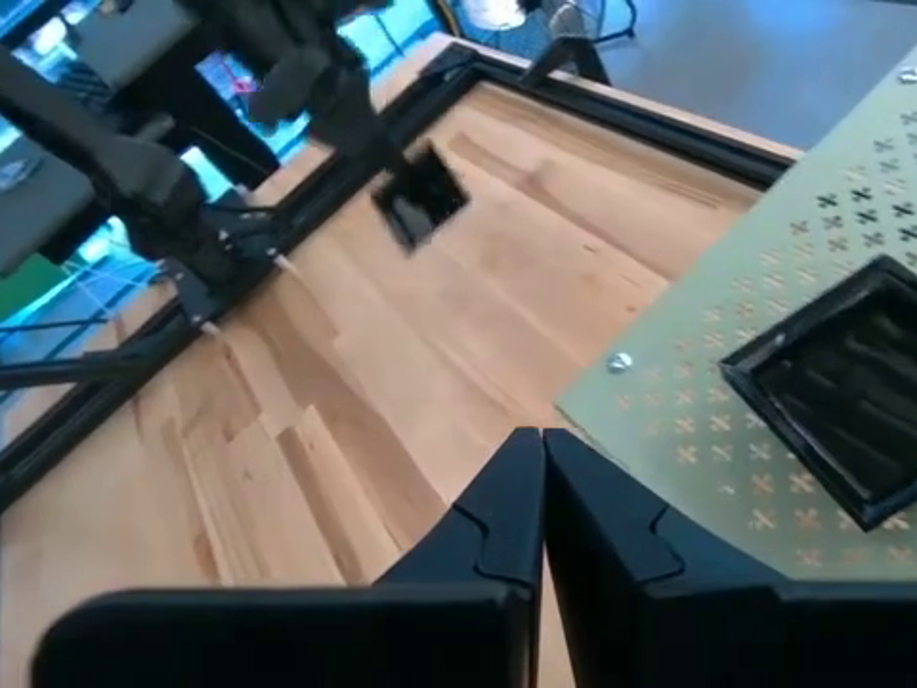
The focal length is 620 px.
Give the lateral move that would center the gripper on the small glossy black square plate located at (887,383).
a. 10.4 cm to the left
b. 10.4 cm to the right

b.

What advance is still needed to bring the fingertips level with the small glossy black square plate located at (887,383)?
a. 23.4 cm
b. 3.6 cm
c. 12.5 cm
d. 6.7 cm

d.

